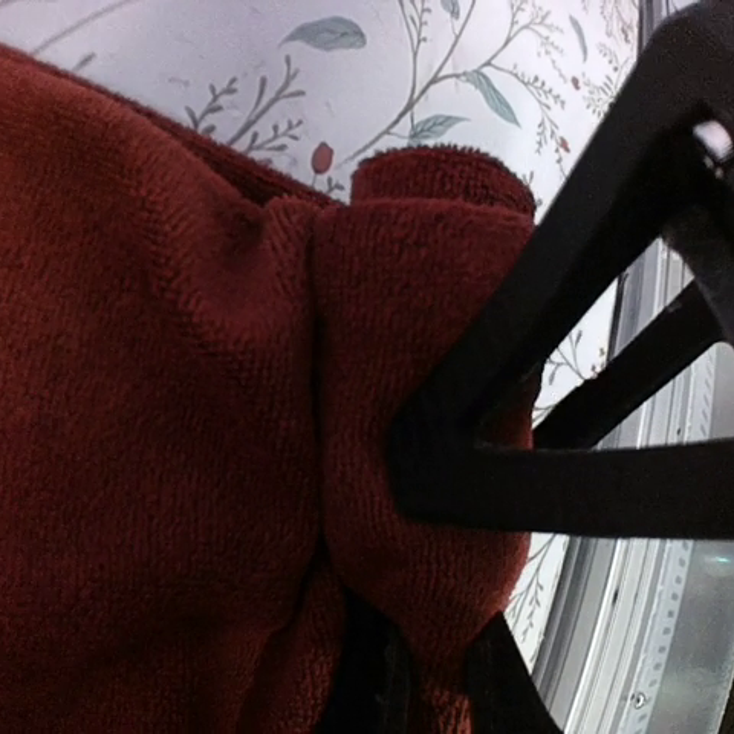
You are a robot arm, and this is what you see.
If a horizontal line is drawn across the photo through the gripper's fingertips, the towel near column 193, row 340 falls above it.
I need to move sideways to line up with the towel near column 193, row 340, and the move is 0.034 m left.
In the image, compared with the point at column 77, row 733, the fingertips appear higher.
